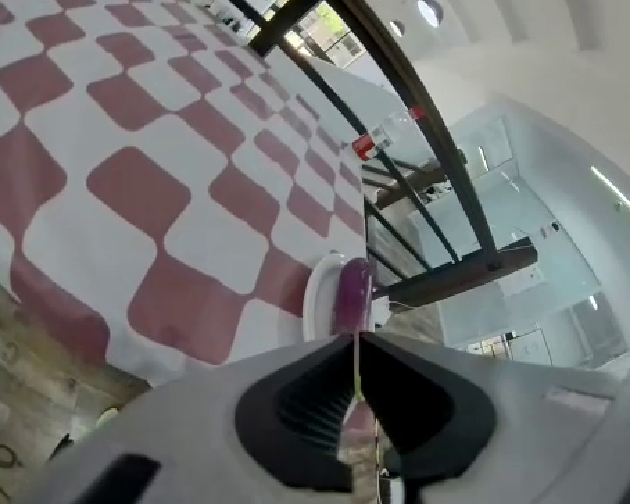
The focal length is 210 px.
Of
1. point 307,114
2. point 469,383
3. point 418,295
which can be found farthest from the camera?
point 418,295

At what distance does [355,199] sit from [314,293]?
0.894 feet

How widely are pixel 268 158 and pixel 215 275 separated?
0.194 meters

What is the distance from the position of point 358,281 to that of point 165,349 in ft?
0.708

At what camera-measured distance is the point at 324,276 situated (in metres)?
0.279

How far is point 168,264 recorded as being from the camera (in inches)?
6.30

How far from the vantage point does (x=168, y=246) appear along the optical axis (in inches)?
6.49

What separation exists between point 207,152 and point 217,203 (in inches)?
2.80

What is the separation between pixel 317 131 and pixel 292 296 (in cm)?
40.7

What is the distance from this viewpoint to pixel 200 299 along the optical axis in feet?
0.554

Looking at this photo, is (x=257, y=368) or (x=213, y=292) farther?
(x=213, y=292)

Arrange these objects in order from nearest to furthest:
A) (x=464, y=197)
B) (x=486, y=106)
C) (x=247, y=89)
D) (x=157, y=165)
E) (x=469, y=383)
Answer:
(x=469, y=383) → (x=157, y=165) → (x=247, y=89) → (x=464, y=197) → (x=486, y=106)

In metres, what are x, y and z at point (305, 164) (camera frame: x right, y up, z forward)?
(-0.019, 0.158, 0.363)

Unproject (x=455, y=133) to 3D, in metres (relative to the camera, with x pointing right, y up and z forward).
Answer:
(2.241, 1.918, 2.616)

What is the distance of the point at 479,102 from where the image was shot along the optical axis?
7.502 feet

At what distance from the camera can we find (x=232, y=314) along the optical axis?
18.2 centimetres

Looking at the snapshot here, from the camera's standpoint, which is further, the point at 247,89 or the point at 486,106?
the point at 486,106

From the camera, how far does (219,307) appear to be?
0.177m

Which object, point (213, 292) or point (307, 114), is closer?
point (213, 292)

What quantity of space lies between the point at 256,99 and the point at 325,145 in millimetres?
186

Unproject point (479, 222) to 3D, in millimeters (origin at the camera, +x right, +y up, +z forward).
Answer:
(857, 144, 890)

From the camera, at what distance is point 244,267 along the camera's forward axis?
209 mm

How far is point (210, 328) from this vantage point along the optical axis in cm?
16.5
